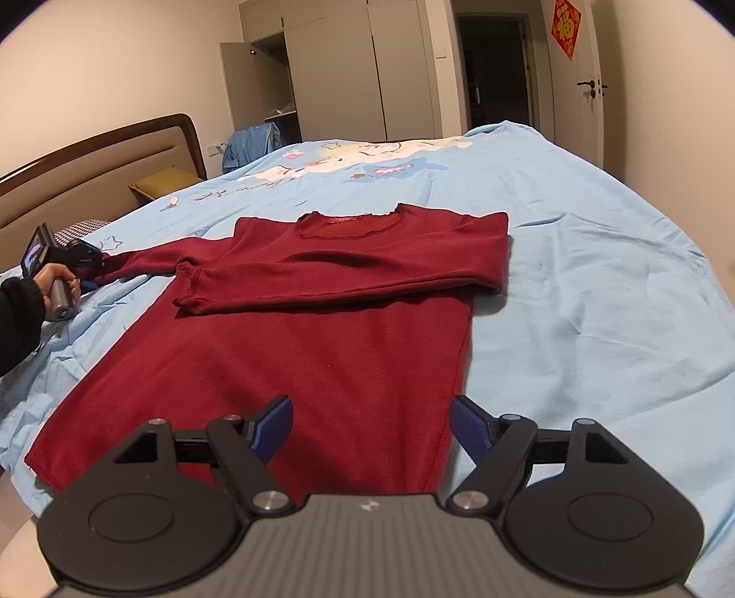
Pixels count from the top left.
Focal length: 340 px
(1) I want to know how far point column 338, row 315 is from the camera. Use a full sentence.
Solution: The range from the camera to point column 338, row 315 is 294 millimeters.
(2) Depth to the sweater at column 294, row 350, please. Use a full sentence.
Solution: Looking through the camera, the sweater at column 294, row 350 is about 262 millimeters away.
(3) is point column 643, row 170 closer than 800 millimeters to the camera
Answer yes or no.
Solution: no
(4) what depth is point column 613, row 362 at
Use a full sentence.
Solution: The camera's distance to point column 613, row 362 comes out to 211 millimeters.
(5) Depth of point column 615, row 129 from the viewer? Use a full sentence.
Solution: From the look of it, point column 615, row 129 is 1736 millimeters from the camera.
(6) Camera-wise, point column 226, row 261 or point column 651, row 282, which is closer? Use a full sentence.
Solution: Looking at point column 226, row 261 and point column 651, row 282, what sits nearer the lens is point column 651, row 282.
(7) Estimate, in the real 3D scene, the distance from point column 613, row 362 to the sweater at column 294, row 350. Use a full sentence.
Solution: The distance of point column 613, row 362 from the sweater at column 294, row 350 is about 251 millimeters.
